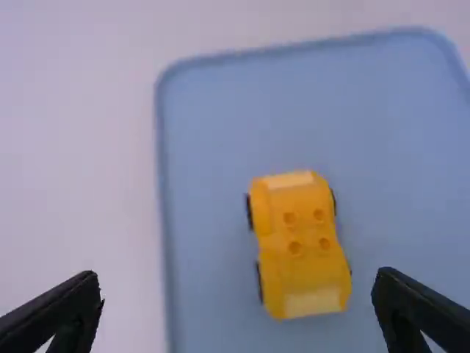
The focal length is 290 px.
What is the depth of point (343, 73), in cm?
23.8
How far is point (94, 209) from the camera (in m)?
0.222
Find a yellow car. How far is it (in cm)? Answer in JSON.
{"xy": [304, 273], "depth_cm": 15.1}
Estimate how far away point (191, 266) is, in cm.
20.0
